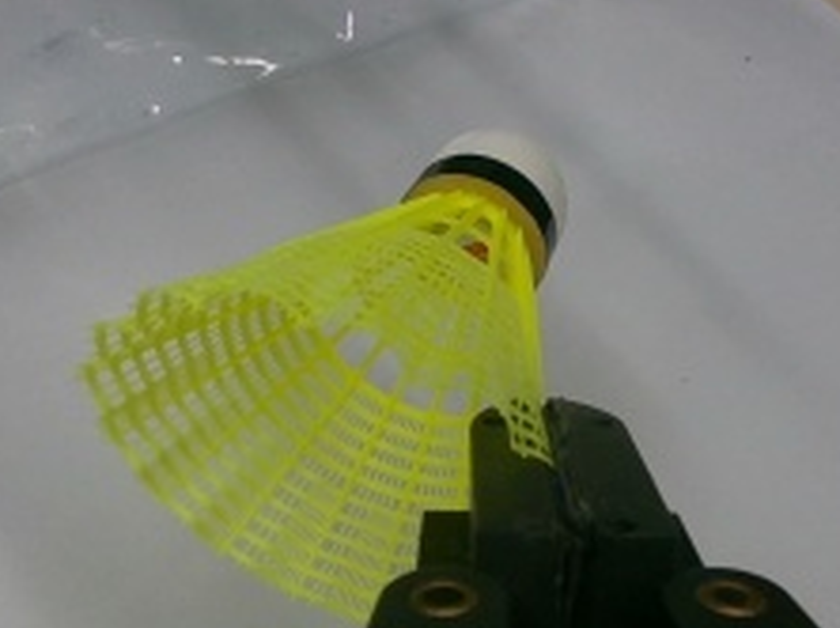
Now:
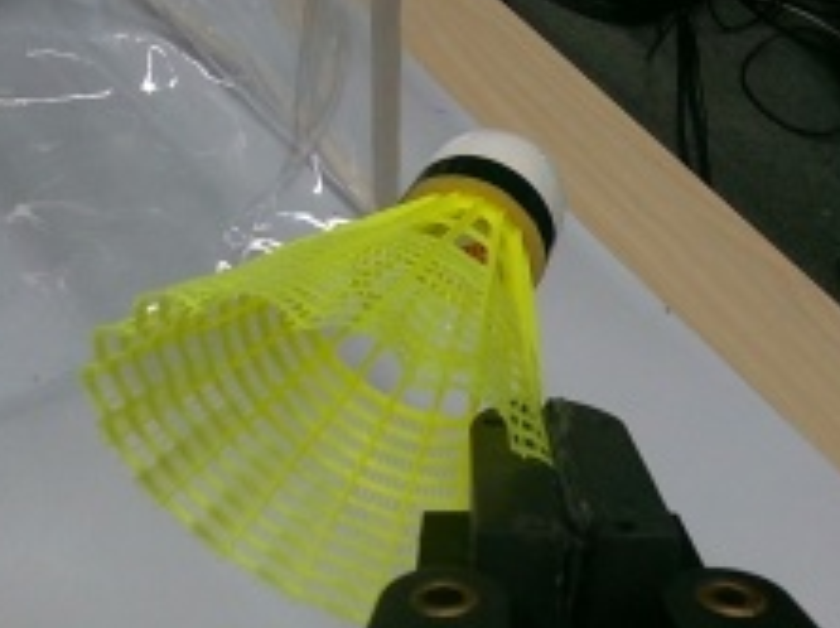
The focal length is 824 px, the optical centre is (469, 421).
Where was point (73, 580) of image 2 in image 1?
hidden
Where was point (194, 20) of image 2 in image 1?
out of view
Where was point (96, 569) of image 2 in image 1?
hidden
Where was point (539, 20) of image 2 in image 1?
out of view
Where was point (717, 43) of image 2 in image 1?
out of view
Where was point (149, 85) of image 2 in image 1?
out of view
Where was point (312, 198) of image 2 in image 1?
out of view
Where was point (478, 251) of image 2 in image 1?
moved
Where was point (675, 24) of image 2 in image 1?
out of view
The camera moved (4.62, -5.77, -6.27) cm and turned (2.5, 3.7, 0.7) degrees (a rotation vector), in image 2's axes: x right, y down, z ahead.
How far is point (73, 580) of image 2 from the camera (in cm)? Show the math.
In image 1: hidden, so can't triangulate
Estimated depth ≈ 24.9 cm
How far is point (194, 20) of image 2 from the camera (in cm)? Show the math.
In image 1: out of view, so can't triangulate
Estimated depth ≈ 37.6 cm
